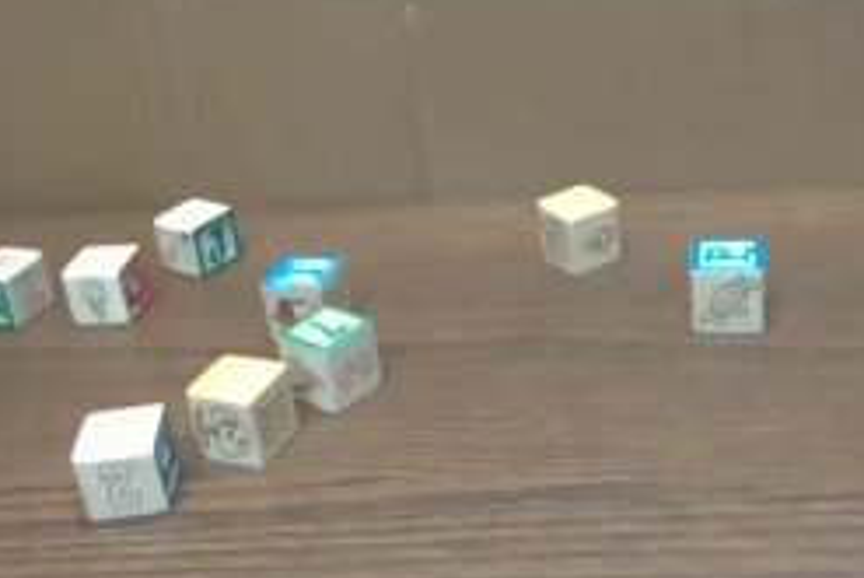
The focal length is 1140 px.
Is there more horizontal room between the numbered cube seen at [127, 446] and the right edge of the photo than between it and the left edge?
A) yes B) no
A) yes
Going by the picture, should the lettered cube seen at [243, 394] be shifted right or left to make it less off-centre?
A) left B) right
B) right
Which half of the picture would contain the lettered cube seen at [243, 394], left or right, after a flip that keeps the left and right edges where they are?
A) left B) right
A) left
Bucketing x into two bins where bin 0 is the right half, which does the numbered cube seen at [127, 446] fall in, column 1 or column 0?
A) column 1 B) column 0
A) column 1
